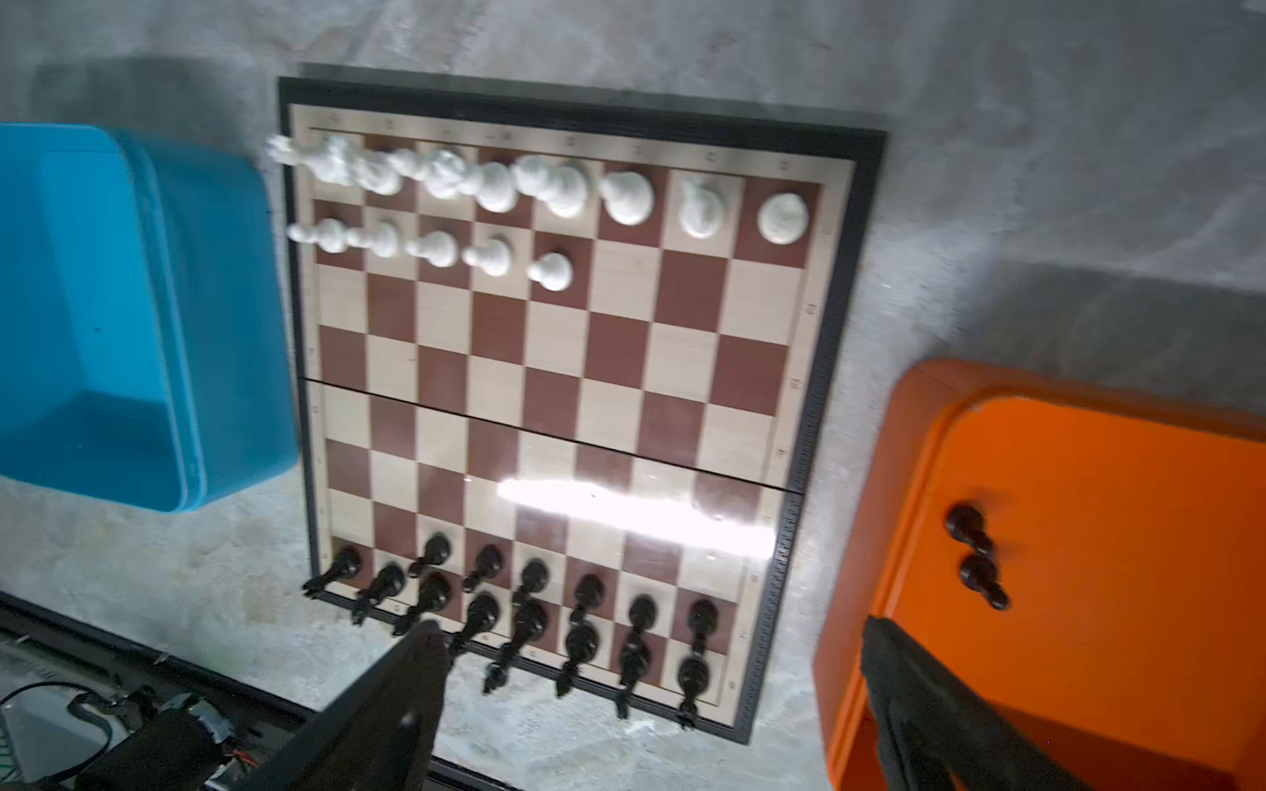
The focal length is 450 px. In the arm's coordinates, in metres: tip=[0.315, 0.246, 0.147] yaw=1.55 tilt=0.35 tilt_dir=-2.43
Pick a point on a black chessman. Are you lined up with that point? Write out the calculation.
Black chessman: at (345, 567)
Going straight down, the gripper lands at: (707, 446)
Error right in the picture ≈ -0.218 m
Error up in the picture ≈ -0.086 m
Picture right, in the arm's axes = (cos(yaw), sin(yaw)) = (cos(1.55), sin(1.55)) = (0.021, 1.000)
Picture up, in the arm's axes = (-sin(yaw), cos(yaw)) = (-1.000, 0.021)
Move = error right × picture right + error up × picture up = -0.218 × (0.021, 1.000) + (-0.086) × (-1.000, 0.021) = (0.081, -0.220) m
Goal = tip + move = (0.315, 0.246) + (0.081, -0.220) = (0.396, 0.026) m
Distance to move = √(0.081² + (-0.220)²) = 0.234 m
Lined up (within 0.02 m)? 0.234 ≥ 0.02, so no
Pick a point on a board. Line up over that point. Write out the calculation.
Board: at (498, 399)
Going straight down, the gripper lands at: (707, 446)
Error right in the picture ≈ -0.108 m
Error up in the picture ≈ 0.017 m
Picture right, in the arm's axes = (cos(yaw), sin(yaw)) = (cos(1.55), sin(1.55)) = (0.021, 1.000)
Picture up, in the arm's axes = (-sin(yaw), cos(yaw)) = (-1.000, 0.021)
Move = error right × picture right + error up × picture up = -0.108 × (0.021, 1.000) + 0.017 × (-1.000, 0.021) = (-0.019, -0.108) m
Goal = tip + move = (0.315, 0.246) + (-0.019, -0.108) = (0.296, 0.138) m
Distance to move = √((-0.019)² + (-0.108)²) = 0.110 m
Lined up to begin with (within 0.02 m)? 0.110 ≥ 0.02, so no
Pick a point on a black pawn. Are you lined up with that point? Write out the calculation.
Black pawn: at (437, 550)
Going straight down, the gripper lands at: (707, 446)
Error right in the picture ≈ -0.154 m
Error up in the picture ≈ -0.069 m
Picture right, in the arm's axes = (cos(yaw), sin(yaw)) = (cos(1.55), sin(1.55)) = (0.021, 1.000)
Picture up, in the arm's axes = (-sin(yaw), cos(yaw)) = (-1.000, 0.021)
Move = error right × picture right + error up × picture up = -0.154 × (0.021, 1.000) + (-0.069) × (-1.000, 0.021) = (0.066, -0.155) m
Goal = tip + move = (0.315, 0.246) + (0.066, -0.155) = (0.381, 0.091) m
Distance to move = √(0.066² + (-0.155)²) = 0.168 m
Lined up (within 0.02 m)? 0.168 ≥ 0.02, so no
